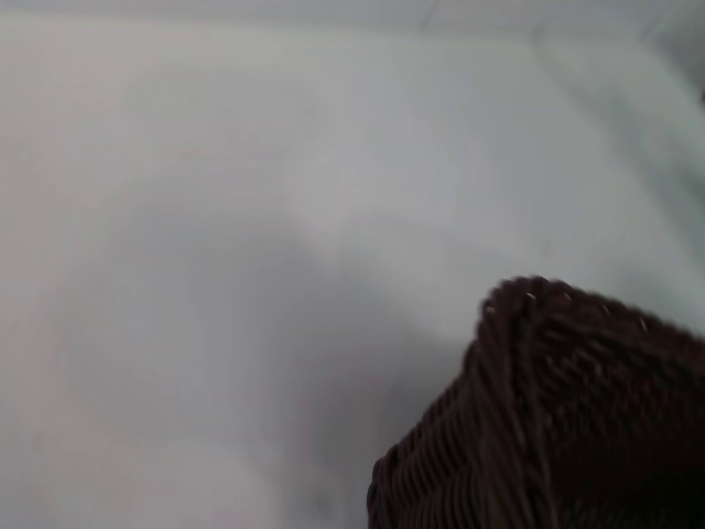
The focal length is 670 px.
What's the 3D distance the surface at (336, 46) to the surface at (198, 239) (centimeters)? 21.5cm
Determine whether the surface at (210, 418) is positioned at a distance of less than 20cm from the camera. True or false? False
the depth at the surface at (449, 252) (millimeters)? 399mm
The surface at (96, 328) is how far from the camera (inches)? 10.7in
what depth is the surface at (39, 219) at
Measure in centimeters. 28.9cm
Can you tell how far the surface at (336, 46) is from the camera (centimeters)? 47.0cm
